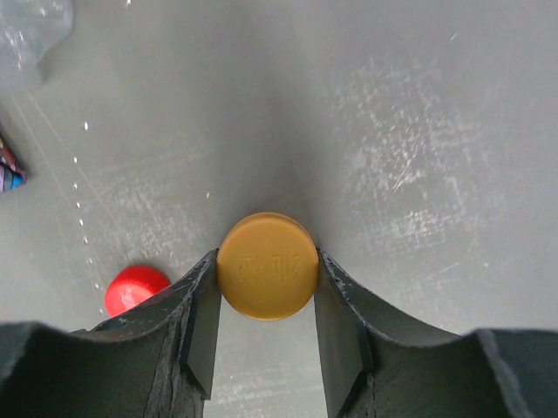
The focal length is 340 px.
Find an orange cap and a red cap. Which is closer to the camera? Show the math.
Orange cap: pixel (268, 254), depth ≈ 12.4 cm
Red cap: pixel (136, 283), depth ≈ 15.1 cm
Comparison: 12.4 < 15.1
Closer to the camera: orange cap
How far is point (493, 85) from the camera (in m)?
0.123
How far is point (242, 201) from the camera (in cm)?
14.5
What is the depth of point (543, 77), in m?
0.121
